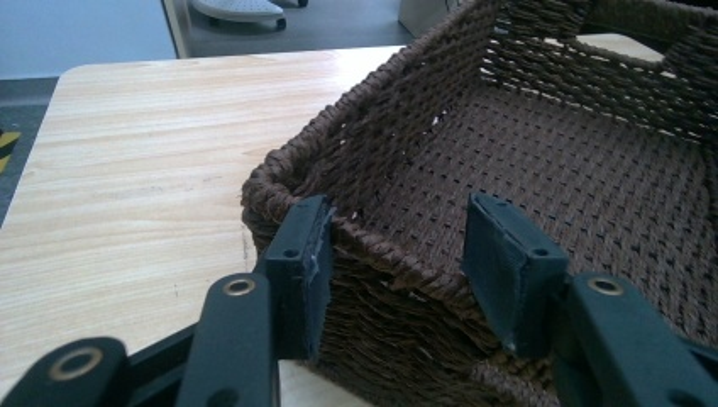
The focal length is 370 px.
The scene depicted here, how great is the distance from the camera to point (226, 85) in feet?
1.274

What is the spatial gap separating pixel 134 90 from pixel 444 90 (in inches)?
11.96

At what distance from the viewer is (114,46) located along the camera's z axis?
1.293 meters

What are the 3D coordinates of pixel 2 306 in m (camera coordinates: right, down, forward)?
(-0.202, 0.058, 0.207)

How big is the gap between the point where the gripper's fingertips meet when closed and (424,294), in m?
0.025

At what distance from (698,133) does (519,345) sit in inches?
16.95

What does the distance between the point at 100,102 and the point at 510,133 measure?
1.305 feet

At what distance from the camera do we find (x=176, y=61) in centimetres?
41.1

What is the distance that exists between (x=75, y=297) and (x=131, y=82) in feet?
0.825

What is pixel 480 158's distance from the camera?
0.332 metres

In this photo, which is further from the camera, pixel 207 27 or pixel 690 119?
pixel 207 27

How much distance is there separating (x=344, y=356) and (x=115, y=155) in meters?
0.255

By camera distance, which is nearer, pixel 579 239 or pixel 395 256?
pixel 395 256

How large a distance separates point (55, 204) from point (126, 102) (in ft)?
0.440

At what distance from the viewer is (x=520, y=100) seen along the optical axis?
407mm

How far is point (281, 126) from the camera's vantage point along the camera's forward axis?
0.348m

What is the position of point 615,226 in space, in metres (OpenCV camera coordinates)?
(0.203, 0.018, 0.289)

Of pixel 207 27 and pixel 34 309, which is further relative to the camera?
pixel 207 27

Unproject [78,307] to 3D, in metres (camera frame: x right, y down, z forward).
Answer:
(-0.162, 0.060, 0.210)

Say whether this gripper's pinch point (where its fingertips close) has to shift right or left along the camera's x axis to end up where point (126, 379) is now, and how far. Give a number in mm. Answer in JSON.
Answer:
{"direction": "left", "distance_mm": 47}

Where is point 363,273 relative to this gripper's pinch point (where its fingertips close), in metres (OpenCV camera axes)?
(-0.008, 0.018, 0.021)

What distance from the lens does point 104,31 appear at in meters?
1.256

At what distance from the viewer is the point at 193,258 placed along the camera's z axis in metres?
0.240

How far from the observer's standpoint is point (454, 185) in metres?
0.302

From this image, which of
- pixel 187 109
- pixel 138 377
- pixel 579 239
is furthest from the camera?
pixel 187 109

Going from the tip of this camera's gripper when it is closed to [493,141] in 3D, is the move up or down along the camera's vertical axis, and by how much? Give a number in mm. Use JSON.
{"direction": "up", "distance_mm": 67}

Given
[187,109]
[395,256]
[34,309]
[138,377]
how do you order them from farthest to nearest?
[187,109] > [34,309] > [395,256] > [138,377]
